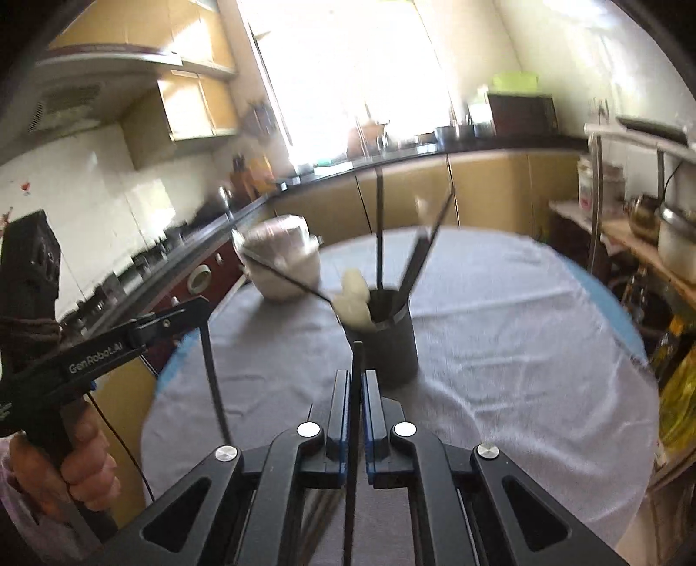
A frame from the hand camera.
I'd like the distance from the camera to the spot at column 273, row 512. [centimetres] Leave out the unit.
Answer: 4.6
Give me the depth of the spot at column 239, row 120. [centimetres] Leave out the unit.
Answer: 136.4
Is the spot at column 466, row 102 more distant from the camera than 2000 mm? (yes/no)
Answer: No
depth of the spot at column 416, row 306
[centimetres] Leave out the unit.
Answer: 43.4
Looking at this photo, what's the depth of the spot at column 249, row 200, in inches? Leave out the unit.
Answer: 61.8
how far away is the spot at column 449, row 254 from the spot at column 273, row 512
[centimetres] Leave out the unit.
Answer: 57.5
